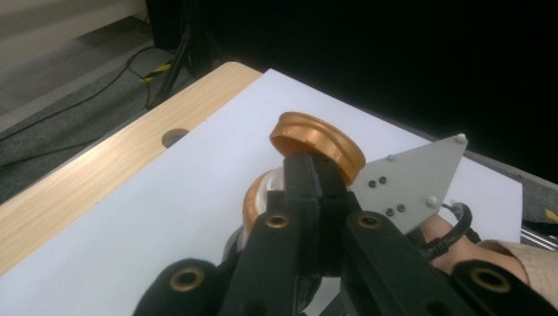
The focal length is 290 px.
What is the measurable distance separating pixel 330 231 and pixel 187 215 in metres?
0.317

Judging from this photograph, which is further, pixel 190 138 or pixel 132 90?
pixel 132 90

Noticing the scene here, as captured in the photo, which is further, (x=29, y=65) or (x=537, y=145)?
(x=29, y=65)

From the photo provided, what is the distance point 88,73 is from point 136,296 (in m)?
1.697

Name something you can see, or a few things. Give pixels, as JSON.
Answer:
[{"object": "orange flip cap", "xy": [319, 141]}]

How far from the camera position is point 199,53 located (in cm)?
150.0

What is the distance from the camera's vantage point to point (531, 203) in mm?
1356

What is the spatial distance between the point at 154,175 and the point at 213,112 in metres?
0.178

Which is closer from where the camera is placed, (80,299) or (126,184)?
(80,299)

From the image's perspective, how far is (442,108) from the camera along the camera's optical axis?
101.5 cm

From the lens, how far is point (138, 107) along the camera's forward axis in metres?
1.472

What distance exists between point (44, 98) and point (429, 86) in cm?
176.2

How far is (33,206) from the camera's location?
370 mm

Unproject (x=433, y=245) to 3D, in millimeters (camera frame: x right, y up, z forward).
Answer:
(82, -46, 149)

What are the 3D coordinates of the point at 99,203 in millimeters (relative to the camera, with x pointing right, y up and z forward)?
(-227, -58, 360)

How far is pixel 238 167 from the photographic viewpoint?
1.392 ft

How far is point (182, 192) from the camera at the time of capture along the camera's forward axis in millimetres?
385

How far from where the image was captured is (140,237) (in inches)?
13.33
